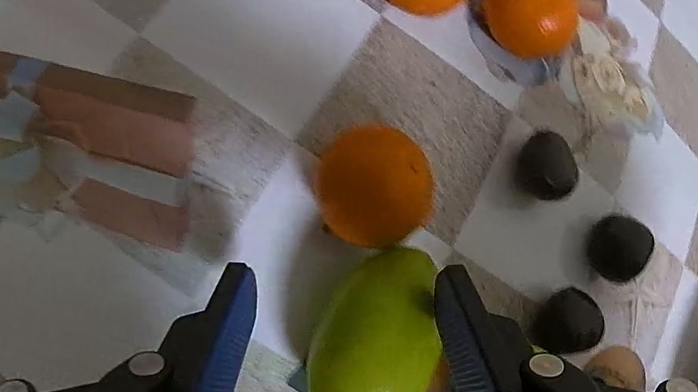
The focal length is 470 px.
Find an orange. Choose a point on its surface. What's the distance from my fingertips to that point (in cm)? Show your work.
Where the fingertips would meet: at (340, 273), depth ≈ 13.1 cm
Orange: at (374, 186), depth ≈ 12.9 cm
Ahead = object depth - fingertip depth = 12.9 - 13.1 = -0.2 cm
Right of the fingertips ≈ 0.9 cm
Down from the fingertips ≈ -2.5 cm
Straight-line distance = sqrt(ahead^2 + right^2 + down^2) = sqrt((-0.2)^2 + 0.9^2 + (-2.5)^2) = 2.7 cm
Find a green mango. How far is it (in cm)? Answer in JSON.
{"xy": [378, 342], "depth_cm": 11.7}
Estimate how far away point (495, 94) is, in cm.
18.3
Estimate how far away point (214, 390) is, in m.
0.075
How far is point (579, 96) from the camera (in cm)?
19.6
